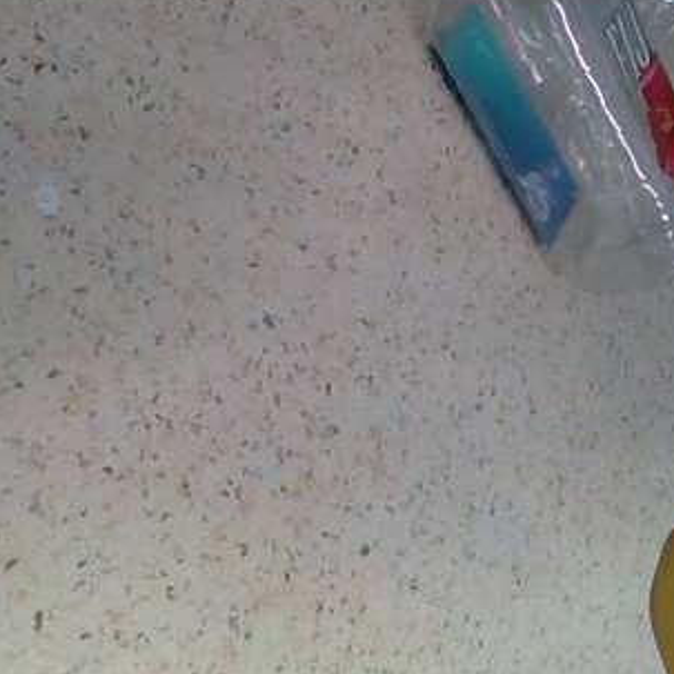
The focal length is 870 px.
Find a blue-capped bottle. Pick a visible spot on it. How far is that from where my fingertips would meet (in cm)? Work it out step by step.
Where the fingertips would meet: pixel (220, 570), depth ≈ 9.3 cm
Blue-capped bottle: pixel (557, 74), depth ≈ 27.6 cm
Ahead = object depth − fingertip depth = 27.6 − 9.3 = 18.3 cm
Right of the fingertips ≈ 11.0 cm
Down from the fingertips ≈ -9.1 cm
Distance = √(ahead² + right² + down²) = √(18.3² + 11.0² + (-9.1)²) = 23.2 cm
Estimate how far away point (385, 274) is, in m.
0.272
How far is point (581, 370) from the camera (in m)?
0.334
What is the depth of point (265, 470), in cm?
23.2
